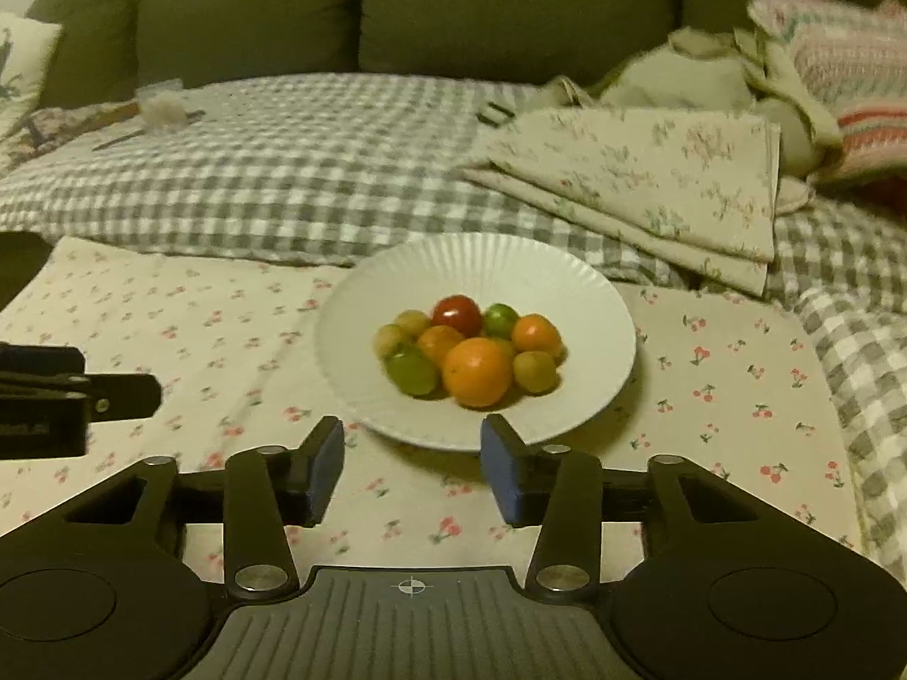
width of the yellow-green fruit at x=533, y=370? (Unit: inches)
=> My estimate is 1 inch.
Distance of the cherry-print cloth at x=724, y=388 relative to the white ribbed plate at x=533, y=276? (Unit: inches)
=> About 6 inches, straight-line.
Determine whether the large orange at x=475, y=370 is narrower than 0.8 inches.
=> No.
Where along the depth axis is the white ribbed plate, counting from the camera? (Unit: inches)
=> Roughly 15 inches from the viewpoint.
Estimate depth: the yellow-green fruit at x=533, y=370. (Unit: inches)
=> 12 inches or so.
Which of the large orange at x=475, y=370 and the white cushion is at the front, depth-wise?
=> The closer one is the large orange.
